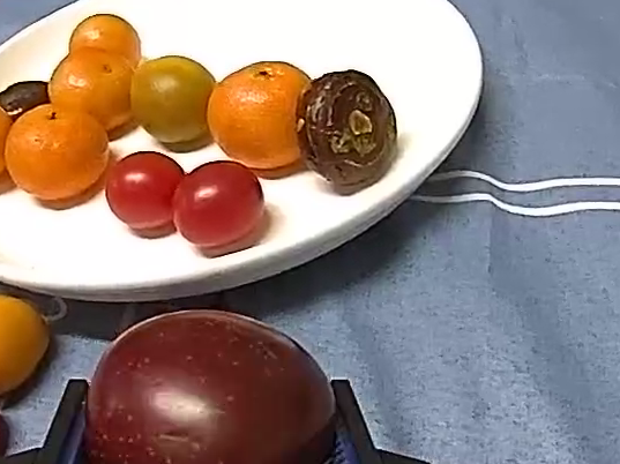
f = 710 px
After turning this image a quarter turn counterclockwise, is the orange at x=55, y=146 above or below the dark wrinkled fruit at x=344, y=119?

below

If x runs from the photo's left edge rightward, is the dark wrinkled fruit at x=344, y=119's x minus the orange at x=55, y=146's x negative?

no

